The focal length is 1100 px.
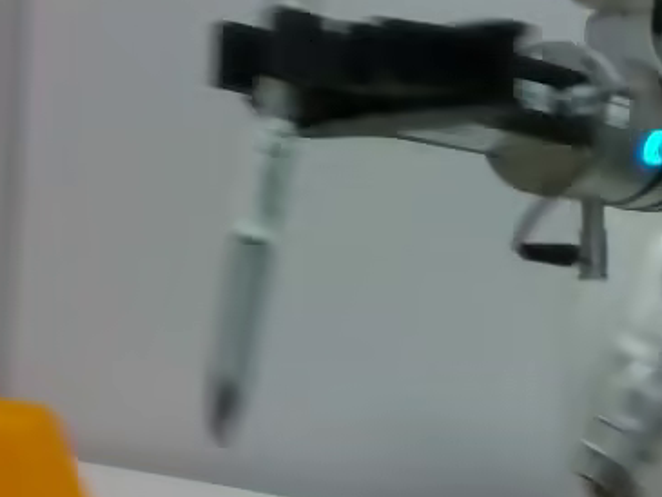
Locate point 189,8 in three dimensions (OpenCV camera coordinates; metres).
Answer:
(-0.098, -0.167, 0.760)

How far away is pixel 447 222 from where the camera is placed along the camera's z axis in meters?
0.743

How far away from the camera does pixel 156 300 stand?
2.567 ft

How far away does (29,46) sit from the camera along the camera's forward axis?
0.782 m

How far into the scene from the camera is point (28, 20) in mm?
780

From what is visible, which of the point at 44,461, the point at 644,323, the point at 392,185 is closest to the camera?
the point at 44,461

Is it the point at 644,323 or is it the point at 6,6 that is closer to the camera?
the point at 6,6

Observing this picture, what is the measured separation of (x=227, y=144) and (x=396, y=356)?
18.7 cm

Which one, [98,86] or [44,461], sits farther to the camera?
[98,86]

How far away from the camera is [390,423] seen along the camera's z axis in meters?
0.760

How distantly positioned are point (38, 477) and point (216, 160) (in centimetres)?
35.5

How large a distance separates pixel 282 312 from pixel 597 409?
1.287 m

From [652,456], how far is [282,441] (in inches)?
48.92

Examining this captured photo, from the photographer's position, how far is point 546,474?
2.452 feet

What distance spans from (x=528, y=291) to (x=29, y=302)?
0.355 m

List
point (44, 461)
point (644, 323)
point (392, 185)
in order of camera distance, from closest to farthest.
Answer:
point (44, 461) → point (392, 185) → point (644, 323)

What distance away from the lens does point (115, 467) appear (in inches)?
31.16

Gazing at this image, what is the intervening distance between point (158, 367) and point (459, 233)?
0.233 metres

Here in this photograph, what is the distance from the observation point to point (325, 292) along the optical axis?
761mm

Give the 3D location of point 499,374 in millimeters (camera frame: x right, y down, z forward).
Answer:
(113, 84, 746)

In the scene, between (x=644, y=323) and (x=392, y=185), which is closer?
(x=392, y=185)

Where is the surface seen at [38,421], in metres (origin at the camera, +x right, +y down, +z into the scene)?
(-0.119, 0.070, 0.449)

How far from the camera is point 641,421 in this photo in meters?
1.830
